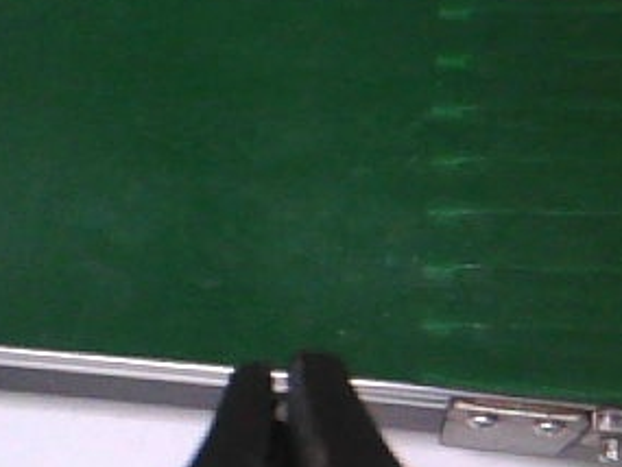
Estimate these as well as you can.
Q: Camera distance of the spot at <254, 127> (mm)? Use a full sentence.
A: From the look of it, the spot at <254, 127> is 289 millimeters from the camera.
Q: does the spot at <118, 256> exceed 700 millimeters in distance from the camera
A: No
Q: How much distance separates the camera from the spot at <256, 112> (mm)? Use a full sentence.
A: Looking through the camera, the spot at <256, 112> is about 290 millimeters away.
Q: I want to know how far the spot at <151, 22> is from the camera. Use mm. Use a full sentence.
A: Relative to the camera, the spot at <151, 22> sits at a depth of 300 millimeters.
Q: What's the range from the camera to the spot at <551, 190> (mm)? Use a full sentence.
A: The estimated depth of the spot at <551, 190> from the camera is 279 millimeters.
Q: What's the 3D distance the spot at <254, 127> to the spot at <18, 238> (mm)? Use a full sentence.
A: The Euclidean distance from the spot at <254, 127> to the spot at <18, 238> measures 69 millimeters.
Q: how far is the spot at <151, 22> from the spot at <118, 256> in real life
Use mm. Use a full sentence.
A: The distance of the spot at <118, 256> from the spot at <151, 22> is about 69 millimeters.
